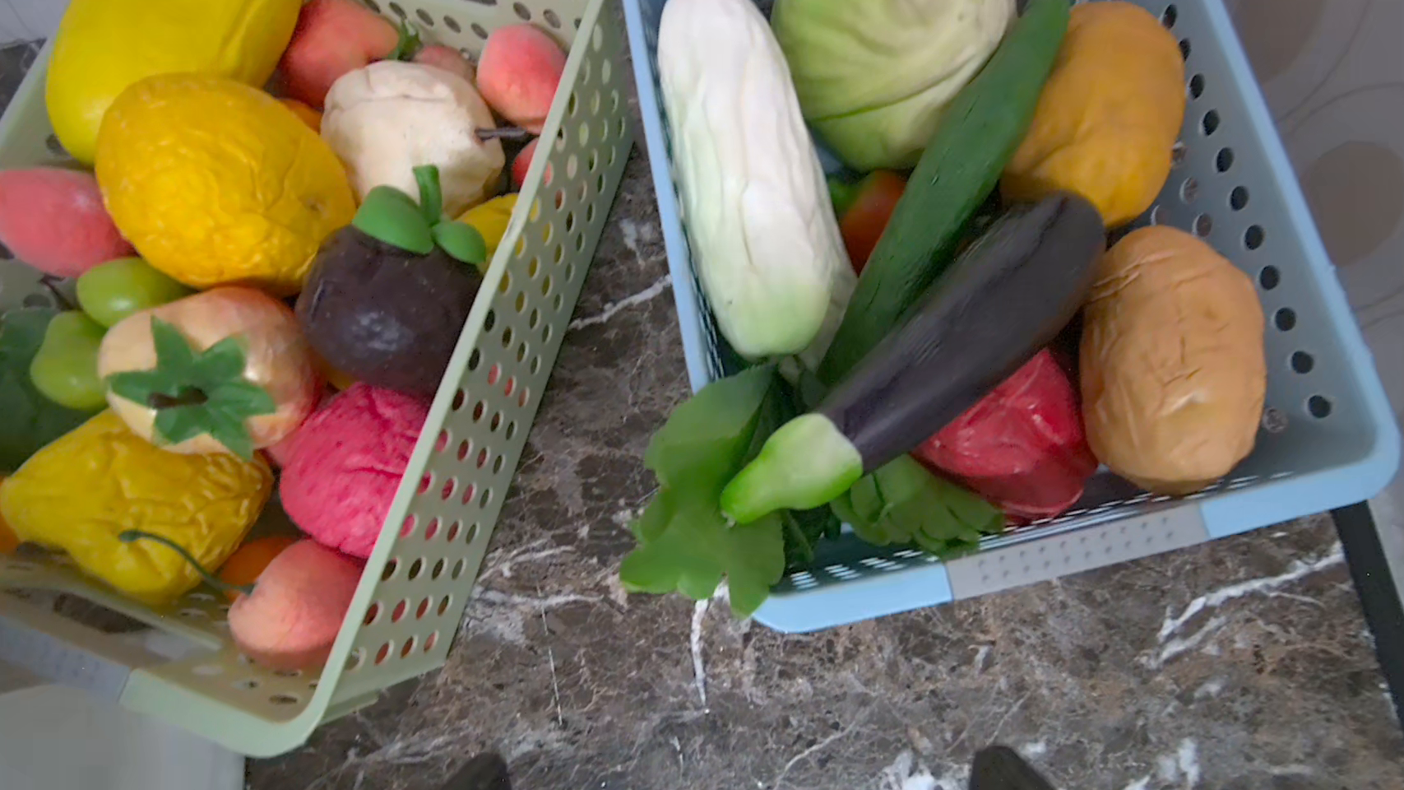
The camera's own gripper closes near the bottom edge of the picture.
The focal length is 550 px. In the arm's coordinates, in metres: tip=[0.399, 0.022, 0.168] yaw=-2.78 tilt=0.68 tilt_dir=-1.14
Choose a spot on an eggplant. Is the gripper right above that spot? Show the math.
Eggplant: at (962, 334)
Going straight down, the gripper lands at: (758, 660)
Gap right in the picture ~ 0.066 m
Gap up in the picture ~ 0.101 m
Picture right, in the arm's axes = (cos(yaw), sin(yaw)) = (cos(-2.78), sin(-2.78)) = (-0.935, -0.354)
Picture up, in the arm's axes = (-sin(yaw), cos(yaw)) = (0.354, -0.935)
Move = gap right * picture right + gap up * picture up = 0.066 * (-0.935, -0.354) + 0.101 * (0.354, -0.935) = (-0.026, -0.118) m
Goal = tip + move = (0.399, 0.022) + (-0.026, -0.118) = (0.373, -0.096) m
Length of the move = sqrt((-0.026)**2 + (-0.118)**2) = 0.121 m
Lined up (within 0.02 m)? 0.121 >= 0.02, so no
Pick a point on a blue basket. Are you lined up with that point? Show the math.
Blue basket: at (1065, 558)
Going straight down, the gripper lands at: (758, 660)
Gap right in the picture ~ 0.095 m
Gap up in the picture ~ 0.038 m
Picture right, in the arm's axes = (cos(yaw), sin(yaw)) = (cos(-2.78), sin(-2.78)) = (-0.935, -0.354)
Picture up, in the arm's axes = (-sin(yaw), cos(yaw)) = (0.354, -0.935)
Move = gap right * picture right + gap up * picture up = 0.095 * (-0.935, -0.354) + 0.038 * (0.354, -0.935) = (-0.075, -0.069) m
Goal = tip + move = (0.399, 0.022) + (-0.075, -0.069) = (0.324, -0.047) m
Length of the move = sqrt((-0.075)**2 + (-0.069)**2) = 0.102 m
Lined up (within 0.02 m)? 0.102 >= 0.02, so no
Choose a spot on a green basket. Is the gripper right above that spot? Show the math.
Green basket: at (484, 385)
Going straight down, the gripper lands at: (758, 660)
Gap right in the picture ~ -0.103 m
Gap up in the picture ~ 0.102 m
Picture right, in the arm's axes = (cos(yaw), sin(yaw)) = (cos(-2.78), sin(-2.78)) = (-0.935, -0.354)
Picture up, in the arm's axes = (-sin(yaw), cos(yaw)) = (0.354, -0.935)
Move = gap right * picture right + gap up * picture up = -0.103 * (-0.935, -0.354) + 0.102 * (0.354, -0.935) = (0.132, -0.059) m
Goal = tip + move = (0.399, 0.022) + (0.132, -0.059) = (0.531, -0.037) m
Length of the move = sqrt(0.132**2 + (-0.059)**2) = 0.145 m
Lined up (within 0.02 m)? 0.145 >= 0.02, so no
